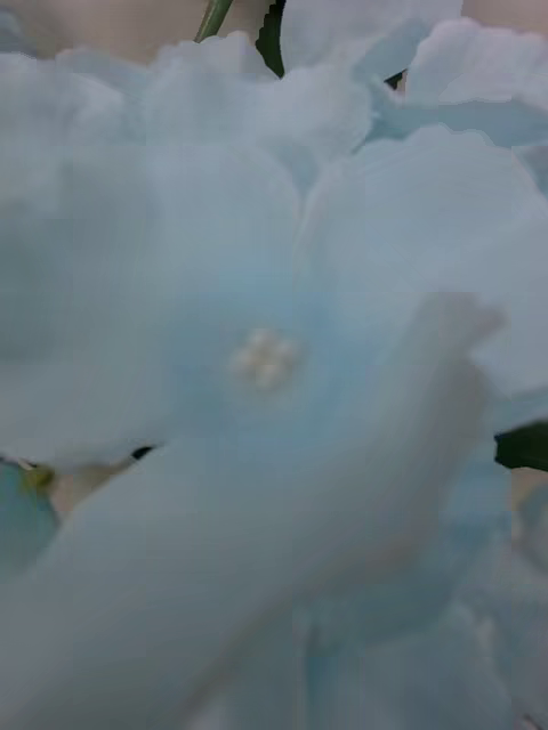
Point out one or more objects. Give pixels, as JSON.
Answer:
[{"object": "blue flower", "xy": [263, 355]}]

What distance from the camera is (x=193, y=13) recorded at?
15.9 cm

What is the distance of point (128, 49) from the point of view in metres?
0.17

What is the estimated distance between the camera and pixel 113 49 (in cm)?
16.8

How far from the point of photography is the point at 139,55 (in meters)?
0.17

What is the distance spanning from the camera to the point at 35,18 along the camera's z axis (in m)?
0.18
